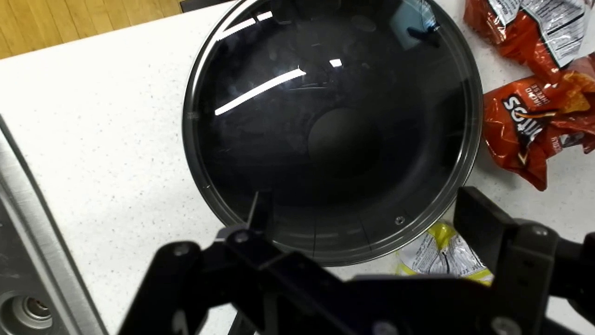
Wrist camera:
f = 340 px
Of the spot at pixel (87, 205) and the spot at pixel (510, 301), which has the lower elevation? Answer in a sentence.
The spot at pixel (87, 205) is lower.
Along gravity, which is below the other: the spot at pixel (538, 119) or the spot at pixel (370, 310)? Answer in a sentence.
The spot at pixel (538, 119) is lower.
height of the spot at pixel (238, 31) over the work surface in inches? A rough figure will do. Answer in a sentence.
It's 2 inches up.
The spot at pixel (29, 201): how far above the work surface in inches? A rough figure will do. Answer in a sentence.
Its height is 0 inches.
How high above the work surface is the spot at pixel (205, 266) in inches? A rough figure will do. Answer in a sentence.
It's 11 inches up.
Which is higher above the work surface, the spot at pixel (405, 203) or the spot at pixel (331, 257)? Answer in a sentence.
The spot at pixel (331, 257) is higher.
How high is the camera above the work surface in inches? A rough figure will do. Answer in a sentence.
It's 15 inches up.
